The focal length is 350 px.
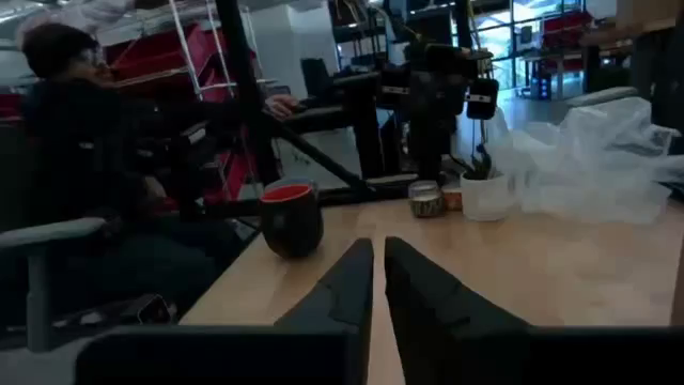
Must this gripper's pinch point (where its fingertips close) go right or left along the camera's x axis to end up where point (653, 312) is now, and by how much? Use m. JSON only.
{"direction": "right", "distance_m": 0.284}

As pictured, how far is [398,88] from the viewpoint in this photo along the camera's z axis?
56.2 centimetres

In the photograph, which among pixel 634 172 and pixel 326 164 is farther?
pixel 326 164

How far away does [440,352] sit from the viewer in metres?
0.060

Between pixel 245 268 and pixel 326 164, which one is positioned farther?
pixel 326 164

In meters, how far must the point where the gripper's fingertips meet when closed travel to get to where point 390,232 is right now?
0.515

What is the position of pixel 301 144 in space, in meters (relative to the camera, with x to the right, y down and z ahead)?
(-0.094, -0.109, 0.766)

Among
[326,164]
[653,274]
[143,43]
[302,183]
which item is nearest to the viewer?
[653,274]

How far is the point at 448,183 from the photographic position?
27.77 inches

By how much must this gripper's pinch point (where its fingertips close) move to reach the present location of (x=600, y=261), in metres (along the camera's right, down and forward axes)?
(0.301, 0.063, 0.310)

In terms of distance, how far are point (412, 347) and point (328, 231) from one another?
60.0 centimetres

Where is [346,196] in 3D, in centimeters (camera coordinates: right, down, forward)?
(0.5, 0.5, 81.9)

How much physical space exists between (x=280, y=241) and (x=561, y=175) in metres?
0.480

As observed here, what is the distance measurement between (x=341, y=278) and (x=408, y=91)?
0.526m

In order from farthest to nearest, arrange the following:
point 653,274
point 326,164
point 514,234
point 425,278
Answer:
point 326,164
point 514,234
point 653,274
point 425,278

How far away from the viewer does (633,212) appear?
0.511 m

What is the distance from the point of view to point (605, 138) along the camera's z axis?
1.791 ft

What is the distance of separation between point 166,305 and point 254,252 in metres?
0.205

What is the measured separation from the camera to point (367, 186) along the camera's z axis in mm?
809

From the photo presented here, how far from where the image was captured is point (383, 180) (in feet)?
2.778

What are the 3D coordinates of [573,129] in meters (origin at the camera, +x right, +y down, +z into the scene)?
(0.377, -0.106, 0.567)

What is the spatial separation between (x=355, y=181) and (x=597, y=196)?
457 millimetres

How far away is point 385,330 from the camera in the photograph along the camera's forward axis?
1.247 feet

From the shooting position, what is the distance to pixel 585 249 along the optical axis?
44.7 centimetres

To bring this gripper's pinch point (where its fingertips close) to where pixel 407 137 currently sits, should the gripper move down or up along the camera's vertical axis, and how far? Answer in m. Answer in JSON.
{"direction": "up", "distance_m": 0.137}

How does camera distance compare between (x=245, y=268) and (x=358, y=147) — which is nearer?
(x=245, y=268)

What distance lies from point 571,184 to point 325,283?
2.079 ft
